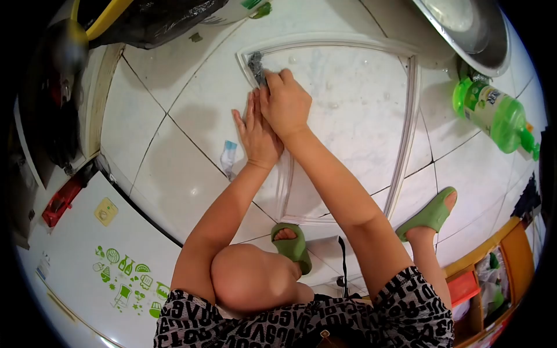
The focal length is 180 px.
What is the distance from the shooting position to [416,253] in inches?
14.68

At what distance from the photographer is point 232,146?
417 millimetres

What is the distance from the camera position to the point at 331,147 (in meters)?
0.377

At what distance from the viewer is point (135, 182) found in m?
0.592

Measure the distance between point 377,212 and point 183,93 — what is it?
47.1 cm

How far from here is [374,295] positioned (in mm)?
178

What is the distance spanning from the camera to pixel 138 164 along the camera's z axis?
52.7cm

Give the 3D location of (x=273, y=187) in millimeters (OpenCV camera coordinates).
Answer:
(-17, 40, 473)

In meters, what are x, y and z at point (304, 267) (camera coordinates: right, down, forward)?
(0.089, 0.342, 0.571)

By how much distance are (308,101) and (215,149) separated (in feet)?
0.864

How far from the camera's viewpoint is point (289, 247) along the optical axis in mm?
540

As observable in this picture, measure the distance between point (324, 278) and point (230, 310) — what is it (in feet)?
2.370

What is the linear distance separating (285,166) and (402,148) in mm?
283

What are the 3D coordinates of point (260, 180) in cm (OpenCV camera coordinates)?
(-4.0, 1.8, 37.7)

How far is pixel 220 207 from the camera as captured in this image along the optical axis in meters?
0.329

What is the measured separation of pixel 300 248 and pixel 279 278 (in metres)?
0.315

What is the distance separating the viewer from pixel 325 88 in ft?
1.012
